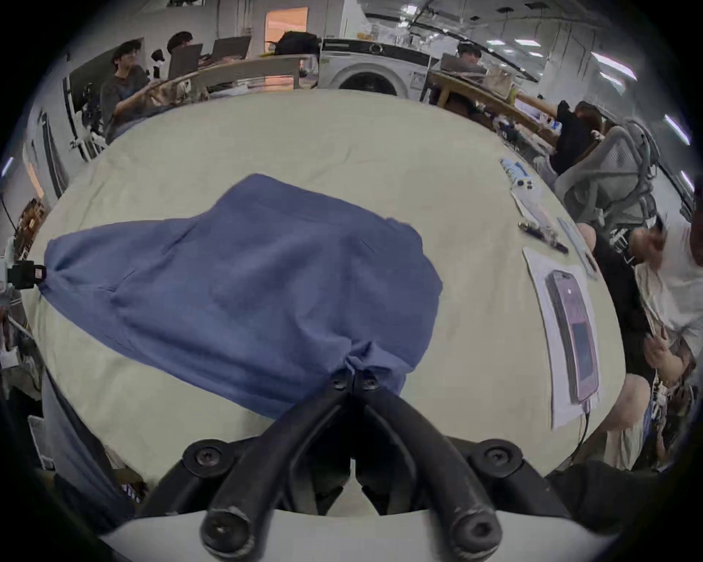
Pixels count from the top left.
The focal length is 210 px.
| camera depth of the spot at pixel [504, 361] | 135 mm |
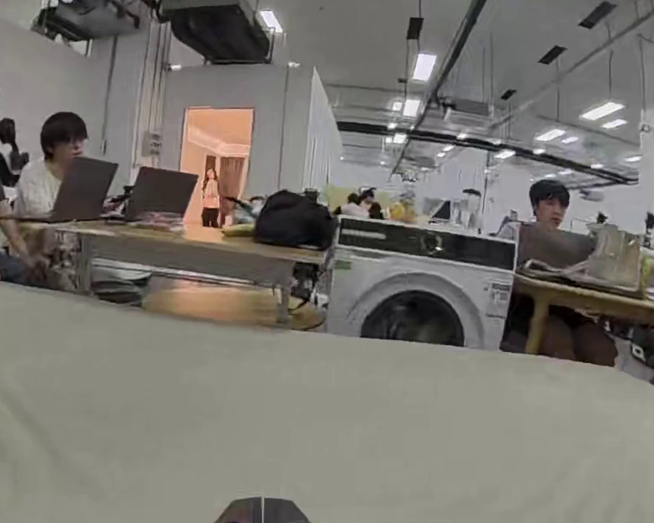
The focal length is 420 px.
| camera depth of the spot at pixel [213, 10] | 4632 mm |
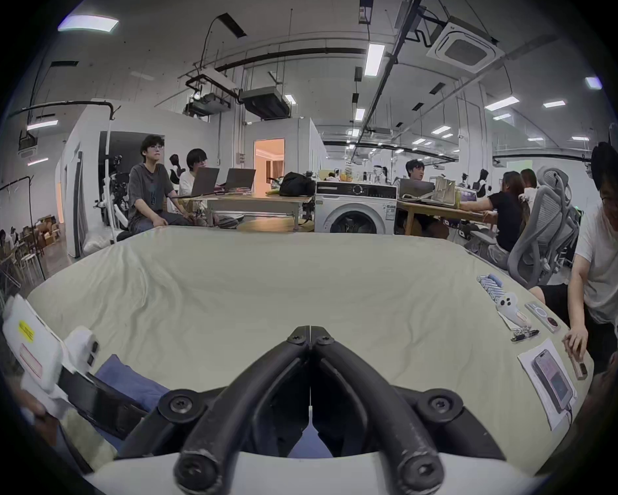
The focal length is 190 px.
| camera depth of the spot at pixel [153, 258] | 571 mm |
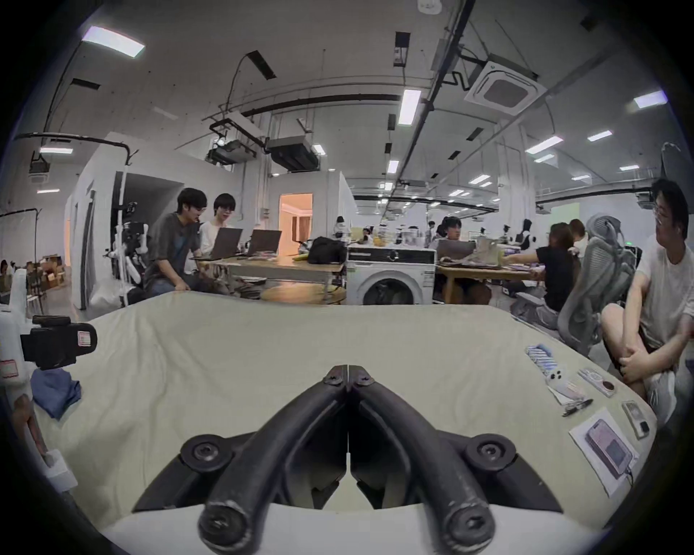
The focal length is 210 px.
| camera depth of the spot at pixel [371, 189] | 7335 mm |
